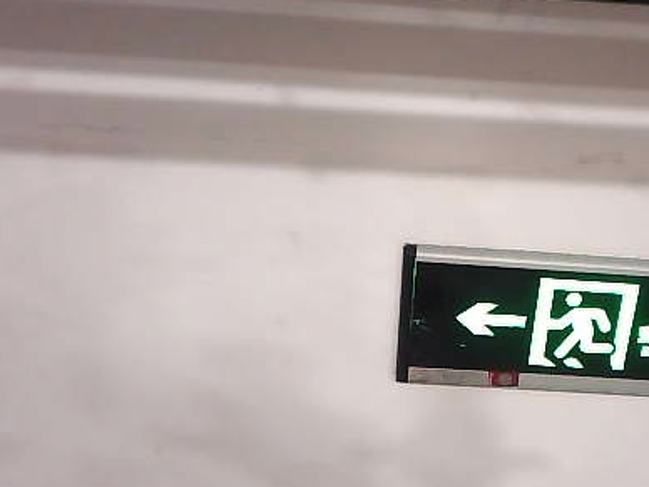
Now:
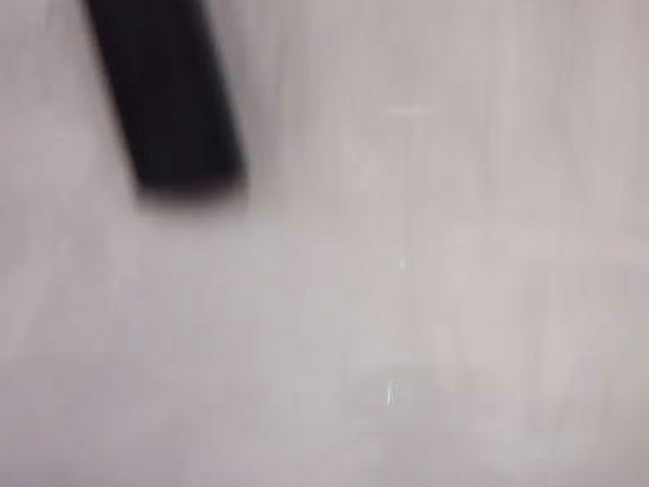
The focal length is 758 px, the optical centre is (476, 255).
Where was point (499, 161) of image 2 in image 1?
out of view
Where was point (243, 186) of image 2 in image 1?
out of view
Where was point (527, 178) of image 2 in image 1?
out of view
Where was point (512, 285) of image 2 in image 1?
out of view
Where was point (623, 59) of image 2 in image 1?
out of view
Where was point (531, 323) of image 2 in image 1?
out of view
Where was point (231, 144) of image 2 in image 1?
out of view
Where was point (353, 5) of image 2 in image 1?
out of view
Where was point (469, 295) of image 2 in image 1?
out of view
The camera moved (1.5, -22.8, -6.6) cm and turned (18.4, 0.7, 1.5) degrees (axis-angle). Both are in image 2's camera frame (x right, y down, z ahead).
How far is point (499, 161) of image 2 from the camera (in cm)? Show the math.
Match in image 1: out of view, so can't triangulate
Depth by eye ≈ 40.1 cm
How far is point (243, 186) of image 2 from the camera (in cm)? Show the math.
Match in image 1: out of view, so can't triangulate
Depth by eye ≈ 40.1 cm
